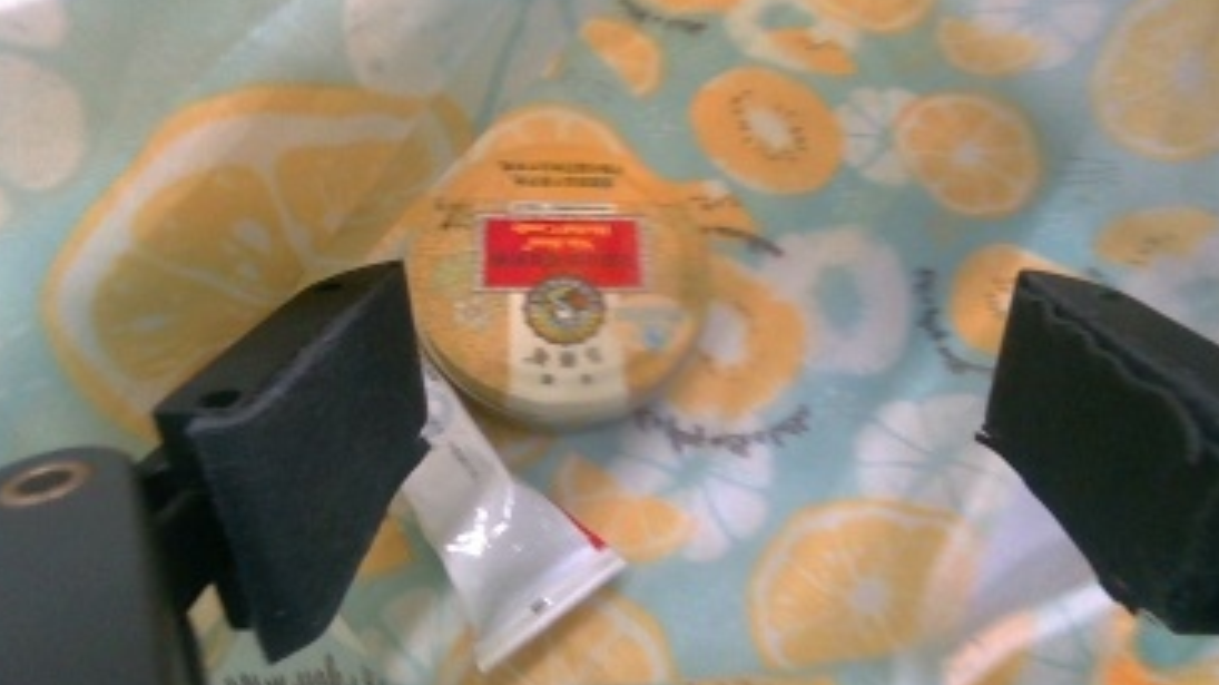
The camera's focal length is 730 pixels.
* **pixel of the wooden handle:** no wooden handle in view
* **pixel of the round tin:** (556, 292)
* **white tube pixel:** (502, 542)
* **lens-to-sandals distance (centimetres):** can't see any sandals
